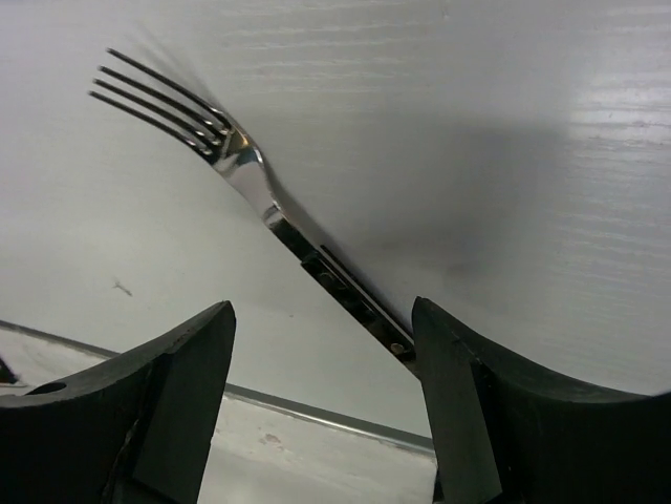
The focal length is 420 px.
**Is the fork handle seen at column 320, row 263 on the gripper's line, within 0.76 inches?
[A] No [B] Yes**
B

